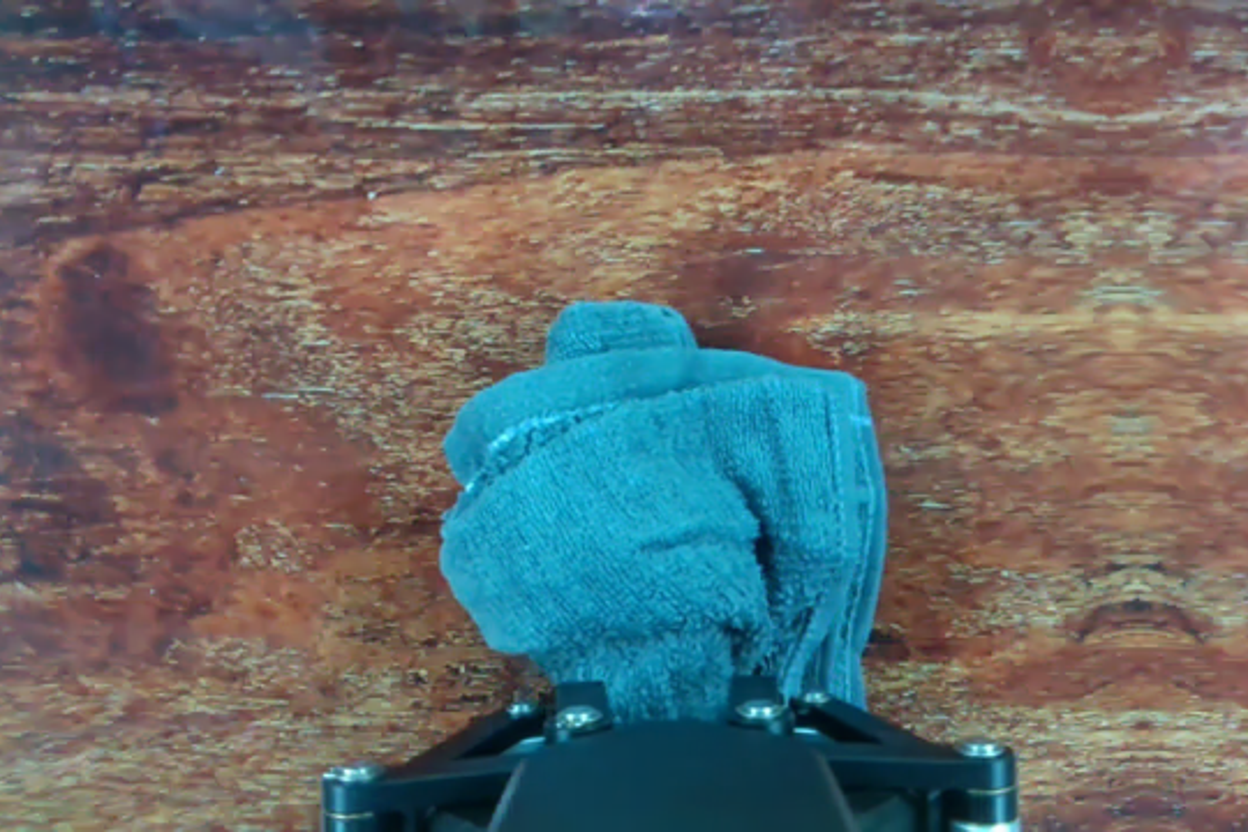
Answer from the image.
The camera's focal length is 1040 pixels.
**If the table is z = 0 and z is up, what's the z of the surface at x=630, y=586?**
It's 11.8 centimetres up.

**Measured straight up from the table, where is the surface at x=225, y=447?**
Its height is 0.0 centimetres.

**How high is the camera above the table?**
The camera is at 29.6 centimetres.

